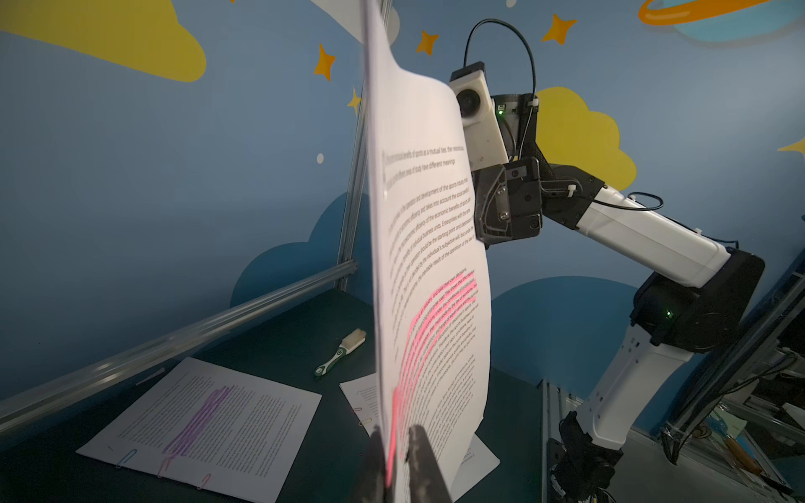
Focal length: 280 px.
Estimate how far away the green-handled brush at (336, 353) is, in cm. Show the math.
Physical size ≈ 16.6 cm
Edge pixels: (314, 372), (364, 331)
Size in the image = √((364 - 314)² + (372 - 331)²) = 65 px
Depth = focal length · physical size / size in the image = 280 · 16.6 / 65 = 71.5 cm
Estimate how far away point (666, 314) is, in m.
0.379
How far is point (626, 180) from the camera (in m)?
0.622
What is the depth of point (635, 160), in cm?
60.8
